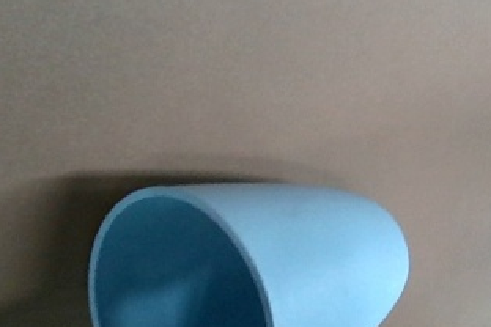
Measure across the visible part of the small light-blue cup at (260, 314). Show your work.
Physical span ~ 10.5 cm
Edges: (92, 314), (387, 314)
Span in pixels = 387 - 92 = 295 px
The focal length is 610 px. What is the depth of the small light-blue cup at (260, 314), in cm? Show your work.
Distance from the camera = focal length * physical span / span in pixels = 610 * 10.5 / 295 = 21.7 cm
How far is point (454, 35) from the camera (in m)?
0.30
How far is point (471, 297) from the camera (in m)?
0.49
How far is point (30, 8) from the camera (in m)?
0.15
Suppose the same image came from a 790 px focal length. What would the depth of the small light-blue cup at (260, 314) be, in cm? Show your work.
Distance from the camera = focal length * physical span / span in pixels = 790 * 10.5 / 295 = 28.1 cm
